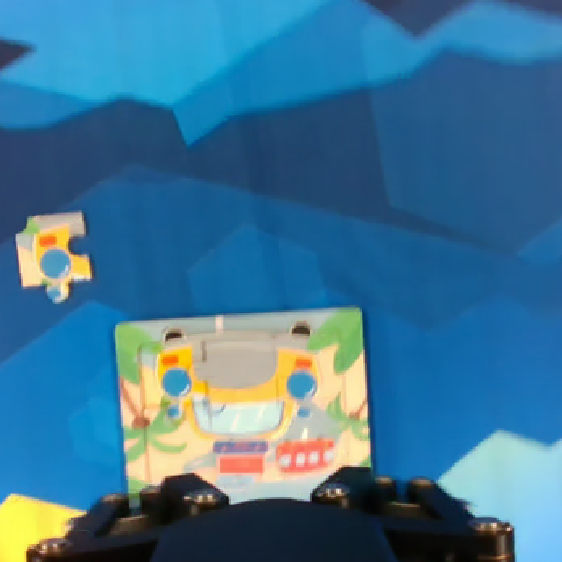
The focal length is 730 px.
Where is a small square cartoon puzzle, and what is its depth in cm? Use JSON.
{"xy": [244, 386], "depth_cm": 43.7}
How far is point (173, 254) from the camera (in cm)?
43.3
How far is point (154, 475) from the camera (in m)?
0.444
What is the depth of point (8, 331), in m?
0.439
